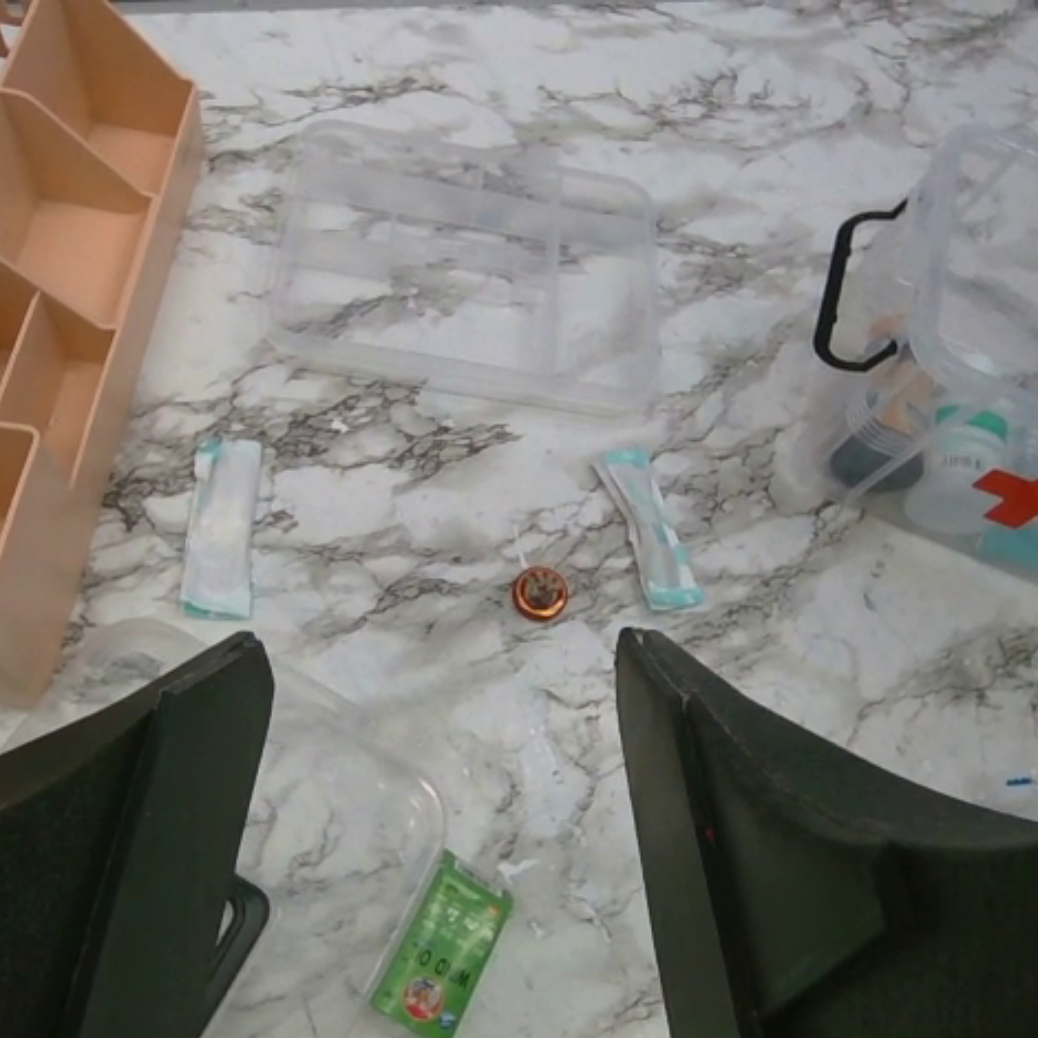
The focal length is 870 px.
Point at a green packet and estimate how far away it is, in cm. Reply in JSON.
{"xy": [427, 983], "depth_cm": 32.1}
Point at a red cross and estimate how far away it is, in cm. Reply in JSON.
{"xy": [1028, 498], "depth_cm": 41.7}
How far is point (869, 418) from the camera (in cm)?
41.5
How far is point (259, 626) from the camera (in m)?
0.38
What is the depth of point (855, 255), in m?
0.54
